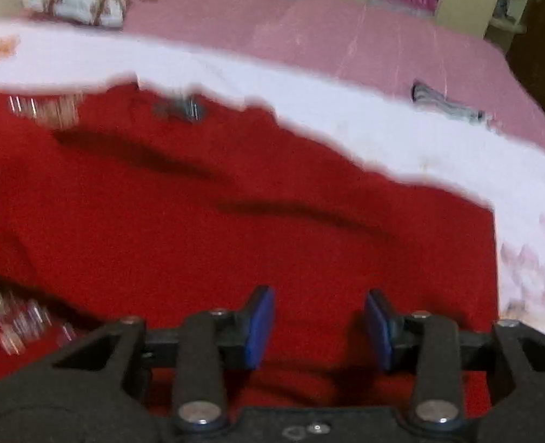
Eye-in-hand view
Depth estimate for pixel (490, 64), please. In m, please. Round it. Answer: 1.30m.
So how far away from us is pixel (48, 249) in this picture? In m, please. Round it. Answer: 0.14m.
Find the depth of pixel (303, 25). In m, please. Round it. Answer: 1.19m.
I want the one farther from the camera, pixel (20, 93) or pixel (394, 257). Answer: Pixel (20, 93).
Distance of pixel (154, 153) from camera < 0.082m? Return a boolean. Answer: False
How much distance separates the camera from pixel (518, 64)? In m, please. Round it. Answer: 2.34m.
